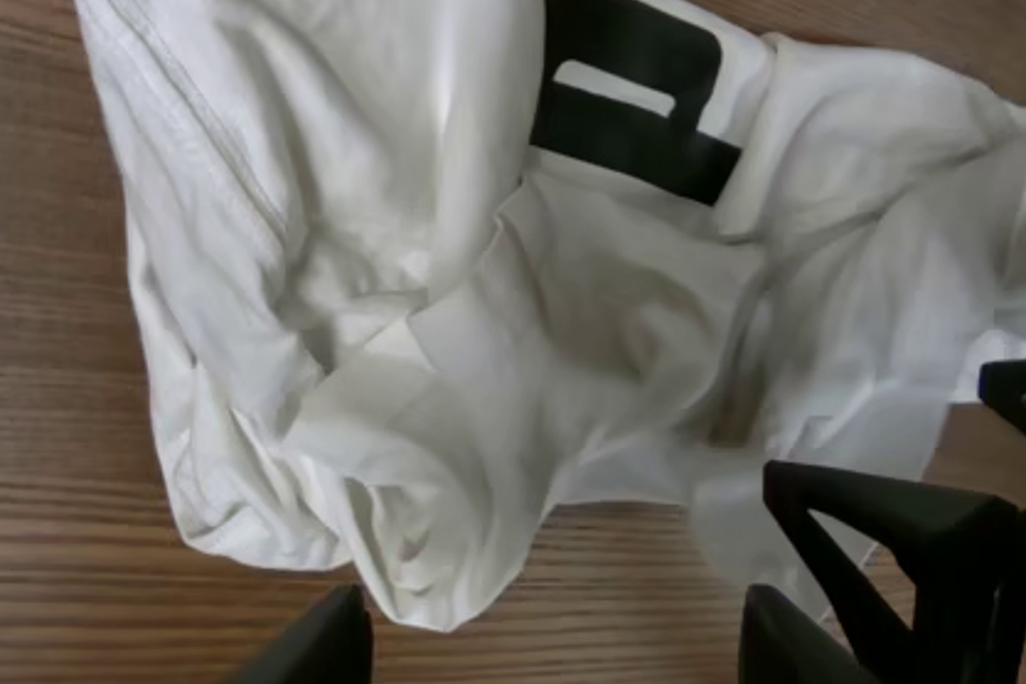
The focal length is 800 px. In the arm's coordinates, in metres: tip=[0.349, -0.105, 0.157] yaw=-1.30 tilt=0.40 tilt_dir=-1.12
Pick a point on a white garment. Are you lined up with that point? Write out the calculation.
White garment: pixel (471, 335)
Going straight down, the gripper lands at: (359, 280)
Error right in the image ≈ 0.029 m
Error up in the image ≈ -0.016 m
Image right, in the arm's axes = (cos(yaw), sin(yaw)) = (cos(-1.30), sin(-1.30)) = (0.267, -0.964)
Image up, in the arm's axes = (-sin(yaw), cos(yaw)) = (0.964, 0.267)
Move = error right × image right + error up × image up = 0.029 × (0.267, -0.964) + (-0.016) × (0.964, 0.267) = (-0.008, -0.032) m
New position = tip + move = (0.349, -0.105) + (-0.008, -0.032) = (0.341, -0.137) m
Length of the move = √((-0.008)² + (-0.032)²) = 0.033 m
Lined up (within 0.02 m)? 0.033 ≥ 0.02, so no
